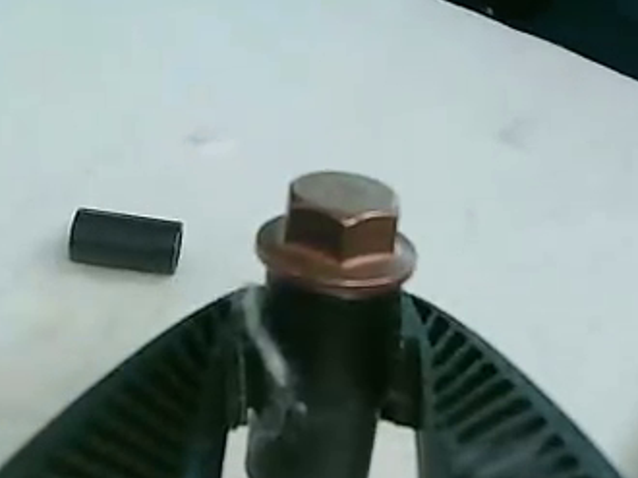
- Judge whether the spot at pixel <507, 339> lies more than 22cm away from the camera. (yes/no)
= yes
- Judge whether the spot at pixel <329, 337> lies more than 6cm away from the camera. (yes/no)
= yes
- Judge whether the upright sleeved bolt near <337, 258> lies more than 20cm away from the camera. (yes/no)
= no
- Judge whether the spot at pixel <631, 182> lies more than 20cm away from the camera. (yes/no)
= yes
